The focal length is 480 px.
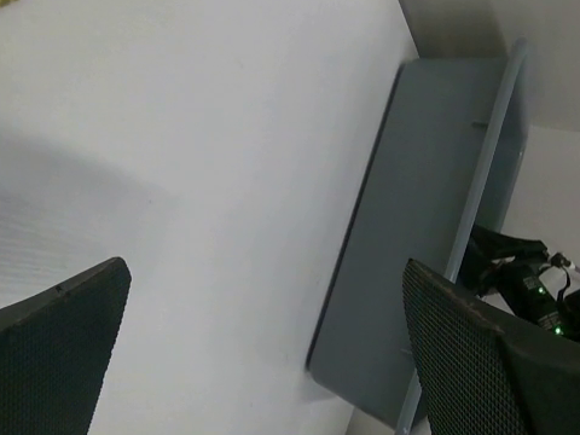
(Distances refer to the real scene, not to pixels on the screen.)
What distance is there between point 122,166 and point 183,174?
5.4 centimetres

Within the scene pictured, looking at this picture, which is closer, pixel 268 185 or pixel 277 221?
pixel 268 185

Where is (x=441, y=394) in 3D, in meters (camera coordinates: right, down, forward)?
(0.035, 0.041, 0.110)

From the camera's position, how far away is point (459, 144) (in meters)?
0.551

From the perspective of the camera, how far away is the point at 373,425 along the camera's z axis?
0.870 metres

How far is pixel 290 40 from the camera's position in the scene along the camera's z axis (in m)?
0.397

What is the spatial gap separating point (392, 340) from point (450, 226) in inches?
5.70

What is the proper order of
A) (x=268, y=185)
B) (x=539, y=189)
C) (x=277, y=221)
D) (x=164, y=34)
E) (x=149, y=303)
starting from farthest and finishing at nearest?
(x=539, y=189), (x=277, y=221), (x=268, y=185), (x=149, y=303), (x=164, y=34)

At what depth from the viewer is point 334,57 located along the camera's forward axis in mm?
468

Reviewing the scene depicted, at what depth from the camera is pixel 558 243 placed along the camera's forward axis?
2.644 ft

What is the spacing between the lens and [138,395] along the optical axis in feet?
1.136

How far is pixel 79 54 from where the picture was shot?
0.782 feet

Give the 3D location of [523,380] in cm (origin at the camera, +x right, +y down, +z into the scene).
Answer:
(3.5, 2.5, 7.2)

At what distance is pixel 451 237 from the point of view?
1.745 feet

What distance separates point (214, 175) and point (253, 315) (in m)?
0.167

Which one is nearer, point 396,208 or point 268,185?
point 268,185

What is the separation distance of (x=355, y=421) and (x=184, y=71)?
2.530ft

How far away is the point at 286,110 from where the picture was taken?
420mm

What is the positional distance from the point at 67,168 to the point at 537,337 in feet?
0.774

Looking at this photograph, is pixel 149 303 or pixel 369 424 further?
pixel 369 424

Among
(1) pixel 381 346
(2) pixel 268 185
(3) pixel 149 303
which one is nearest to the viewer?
(3) pixel 149 303

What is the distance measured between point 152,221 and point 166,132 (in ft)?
0.196

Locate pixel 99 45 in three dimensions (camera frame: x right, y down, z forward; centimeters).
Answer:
(-10.1, -9.1, 24.7)
